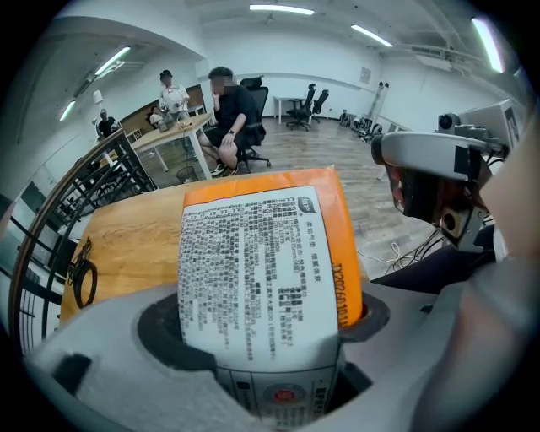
Q1. How far does the surface at (205, 183) lie from the point of view of this shot? In m, please. Tell me briefly.
A1. Estimated at 0.35 m.

Q2. Tell me if the surface at (255, 149) is nearer to the camera than 4 m.
A2. Yep.

Q3. If you stretched a string from the surface at (380, 197) straight to the surface at (255, 149), how long would it be? In m, please. Tell me briefly.
A3. Estimated: 2.12 m.

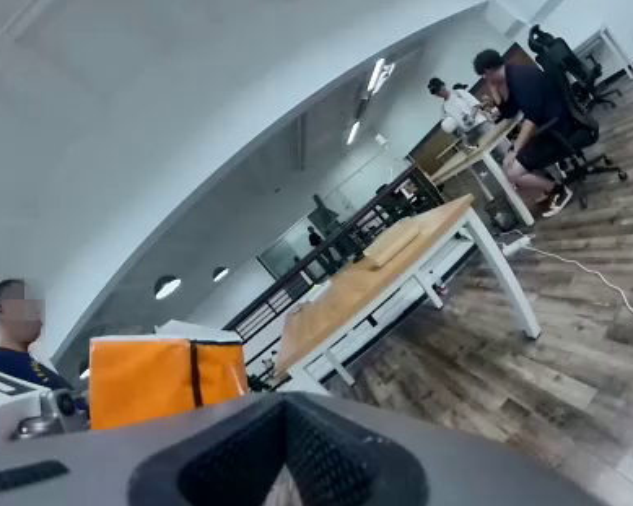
Q4. How far does the surface at (363, 130) lie from the point of view of this shot? In m, please. Tell me briefly.
A4. Estimated at 6.53 m.

Q5. Tell me if the surface at (371, 191) is nearer to the camera than 3 m.
A5. Nope.

Q6. If you stretched a string from the packet at (163, 376) straight to the surface at (371, 191), how long would it be? In m, please. Tell me briefly.
A6. Estimated: 6.88 m.

